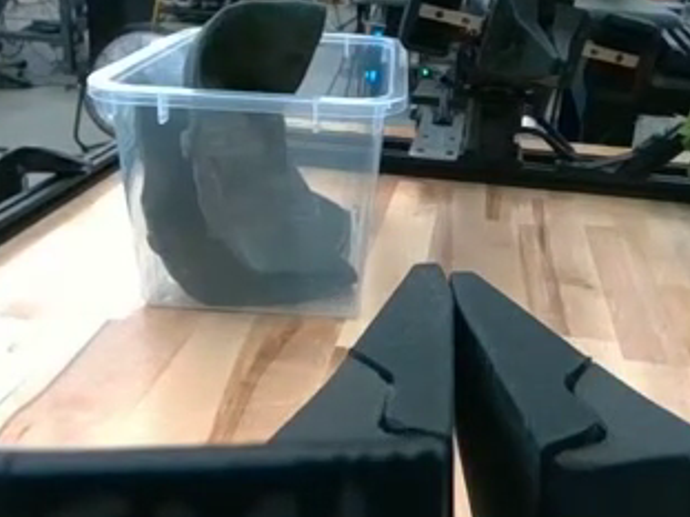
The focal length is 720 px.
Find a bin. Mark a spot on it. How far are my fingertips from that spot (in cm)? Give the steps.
Where the fingertips would meet: pixel (456, 302), depth ≈ 11.0 cm
Bin: pixel (247, 165), depth ≈ 42.6 cm
Ahead = object depth - fingertip depth = 42.6 - 11.0 = 31.6 cm
Right of the fingertips ≈ -9.5 cm
Down from the fingertips ≈ -2.6 cm
Straight-line distance = √(ahead² + right² + down²) = √(31.6² + (-9.5)² + (-2.6)²) = 33.1 cm
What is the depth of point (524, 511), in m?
0.067
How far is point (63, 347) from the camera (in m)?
0.429
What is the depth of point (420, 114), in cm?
75.1
